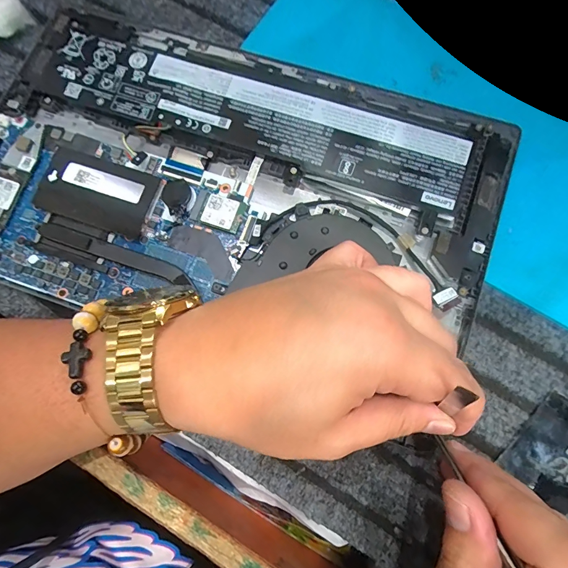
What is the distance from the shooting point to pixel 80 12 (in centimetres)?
29.7

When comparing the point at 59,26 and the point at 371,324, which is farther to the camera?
the point at 59,26

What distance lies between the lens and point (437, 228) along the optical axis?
236mm

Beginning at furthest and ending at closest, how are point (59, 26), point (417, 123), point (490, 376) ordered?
point (59, 26), point (417, 123), point (490, 376)

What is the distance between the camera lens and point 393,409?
15.5 cm

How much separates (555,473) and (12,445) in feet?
0.94

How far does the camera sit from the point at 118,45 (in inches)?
11.18

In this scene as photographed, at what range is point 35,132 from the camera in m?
0.26

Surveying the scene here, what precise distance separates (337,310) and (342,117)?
0.18m

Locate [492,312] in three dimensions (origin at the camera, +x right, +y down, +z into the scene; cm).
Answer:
(13.7, 2.0, 23.0)

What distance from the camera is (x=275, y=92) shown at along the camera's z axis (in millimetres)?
267

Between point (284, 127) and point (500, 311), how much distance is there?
0.19m

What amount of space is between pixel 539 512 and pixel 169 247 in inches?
9.28

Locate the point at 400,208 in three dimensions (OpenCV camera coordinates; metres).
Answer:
(0.079, -0.048, 0.247)

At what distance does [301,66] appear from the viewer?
284 mm

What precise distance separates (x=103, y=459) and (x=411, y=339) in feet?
0.66

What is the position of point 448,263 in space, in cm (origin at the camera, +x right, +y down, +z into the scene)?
(10.5, -1.1, 22.8)

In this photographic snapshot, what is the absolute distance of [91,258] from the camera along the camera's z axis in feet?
0.78

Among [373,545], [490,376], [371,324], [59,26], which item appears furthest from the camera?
[59,26]

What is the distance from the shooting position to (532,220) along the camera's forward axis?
244 millimetres

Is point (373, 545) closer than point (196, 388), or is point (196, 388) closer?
point (196, 388)

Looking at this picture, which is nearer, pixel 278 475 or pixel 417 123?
pixel 278 475

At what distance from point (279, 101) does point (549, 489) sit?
11.95 inches
